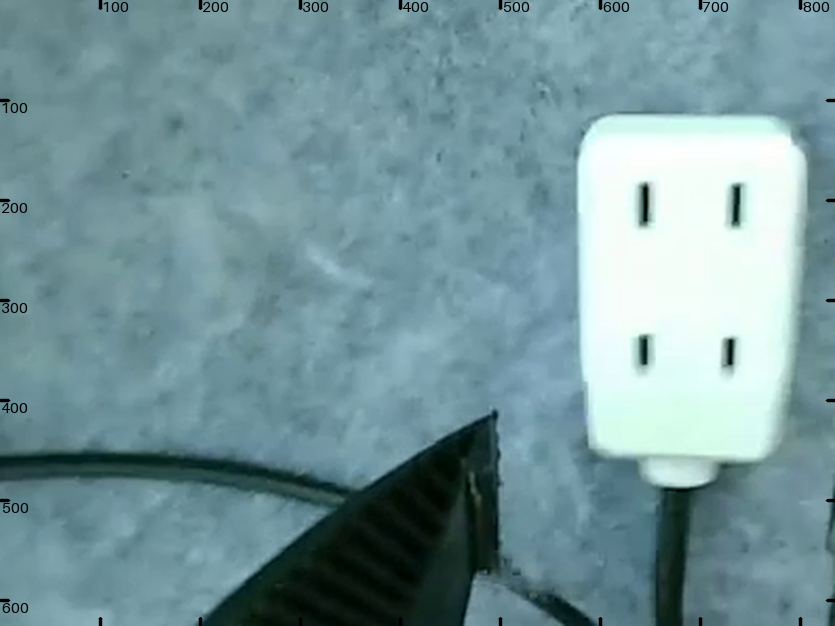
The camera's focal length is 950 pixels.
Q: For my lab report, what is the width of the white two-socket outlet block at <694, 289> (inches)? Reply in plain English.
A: 1.2 in, roughly.
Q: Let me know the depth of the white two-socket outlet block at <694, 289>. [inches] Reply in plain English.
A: Close to 5.2 in.
